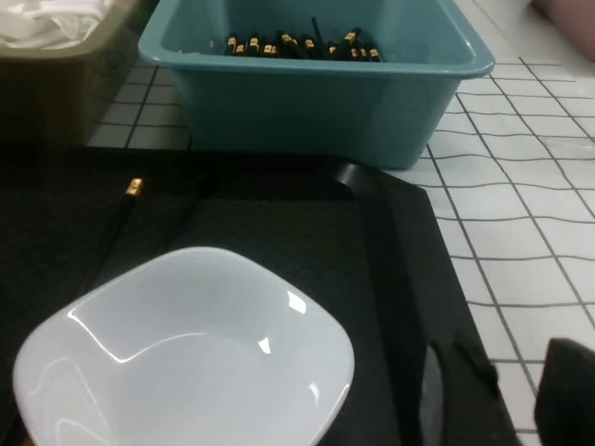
The surface at x=542, y=243 lies at roughly 39 cm from the camera.
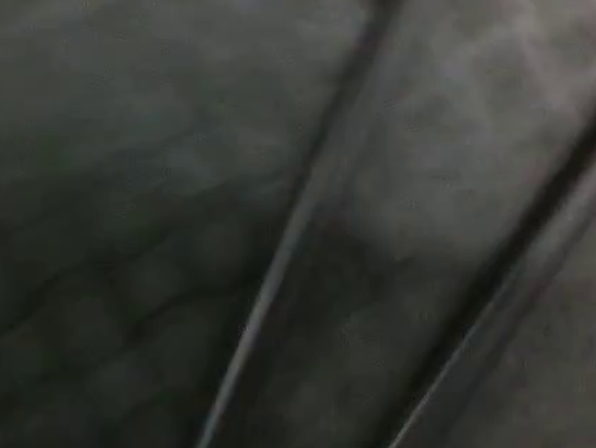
The surface at x=53, y=243 lies at roughly 17 cm from the camera.
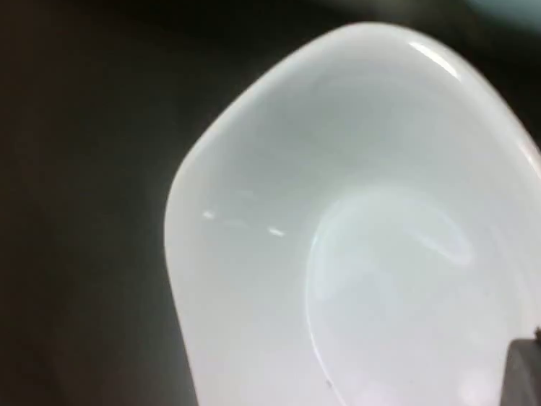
The surface at x=51, y=84 lies at roughly 35 cm from the camera.
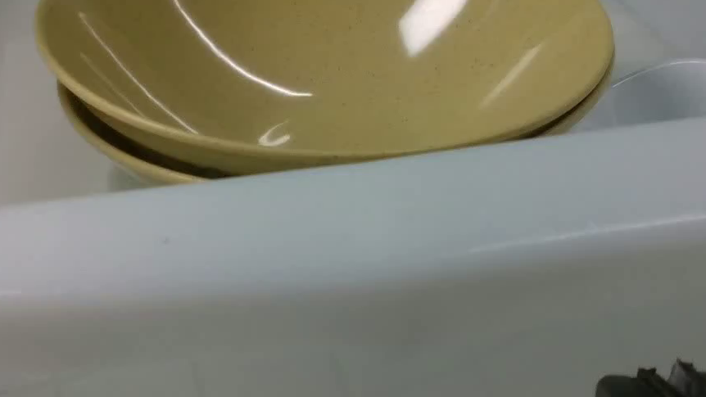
The surface at x=676, y=224 lies at roughly 13 cm from the camera.
